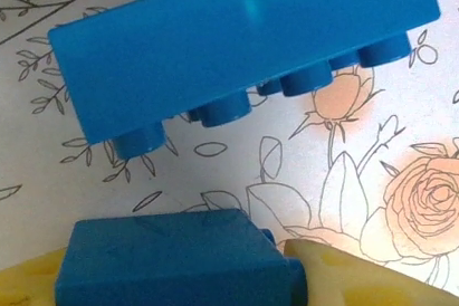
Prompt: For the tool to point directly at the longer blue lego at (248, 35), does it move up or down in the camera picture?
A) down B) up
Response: B

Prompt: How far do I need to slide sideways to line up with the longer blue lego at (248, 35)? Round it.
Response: Right by 1 cm.

